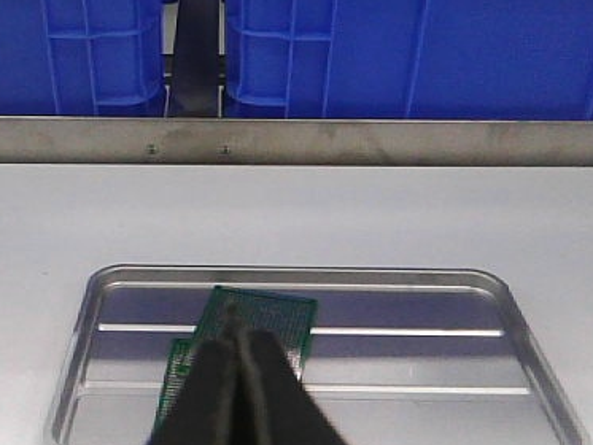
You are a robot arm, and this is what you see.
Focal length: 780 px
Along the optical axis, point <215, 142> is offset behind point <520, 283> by 0.11 meters.
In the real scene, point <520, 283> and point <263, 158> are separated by 0.22 meters, point to point.
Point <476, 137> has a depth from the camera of 0.61 meters.
